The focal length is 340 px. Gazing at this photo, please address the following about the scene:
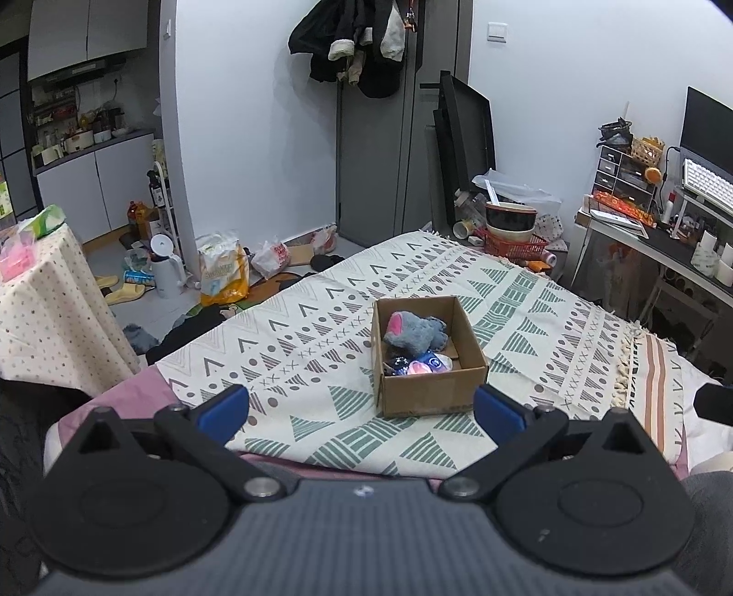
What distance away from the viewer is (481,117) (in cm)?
112.9

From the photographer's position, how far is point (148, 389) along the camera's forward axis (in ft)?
1.731

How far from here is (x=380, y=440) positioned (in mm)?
447

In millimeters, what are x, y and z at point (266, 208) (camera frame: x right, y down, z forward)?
(-486, -493, 1646)

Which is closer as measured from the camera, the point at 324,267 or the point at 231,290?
the point at 231,290

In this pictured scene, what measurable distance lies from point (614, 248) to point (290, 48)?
5.102 feet

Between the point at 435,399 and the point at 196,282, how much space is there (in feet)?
4.595

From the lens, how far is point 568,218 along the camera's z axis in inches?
43.69

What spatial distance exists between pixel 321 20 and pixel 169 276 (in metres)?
1.380

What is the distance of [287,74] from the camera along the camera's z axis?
1.339 m

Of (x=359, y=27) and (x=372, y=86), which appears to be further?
(x=372, y=86)

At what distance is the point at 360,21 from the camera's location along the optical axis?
102.0cm

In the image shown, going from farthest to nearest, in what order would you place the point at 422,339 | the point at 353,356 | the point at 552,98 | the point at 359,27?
1. the point at 359,27
2. the point at 552,98
3. the point at 353,356
4. the point at 422,339

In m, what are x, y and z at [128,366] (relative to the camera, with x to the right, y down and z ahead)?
(-0.650, 0.169, 0.777)

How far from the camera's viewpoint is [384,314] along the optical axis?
24.43 inches

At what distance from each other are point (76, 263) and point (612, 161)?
1.517 meters

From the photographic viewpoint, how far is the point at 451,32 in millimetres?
1061

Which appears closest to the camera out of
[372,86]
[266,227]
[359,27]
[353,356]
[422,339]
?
[422,339]

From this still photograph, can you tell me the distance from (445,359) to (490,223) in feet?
1.800

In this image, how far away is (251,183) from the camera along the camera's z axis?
1.516m

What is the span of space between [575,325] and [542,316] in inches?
3.57

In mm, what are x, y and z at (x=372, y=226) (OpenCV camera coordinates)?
(57, -445, 1891)

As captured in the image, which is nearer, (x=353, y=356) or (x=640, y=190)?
(x=353, y=356)
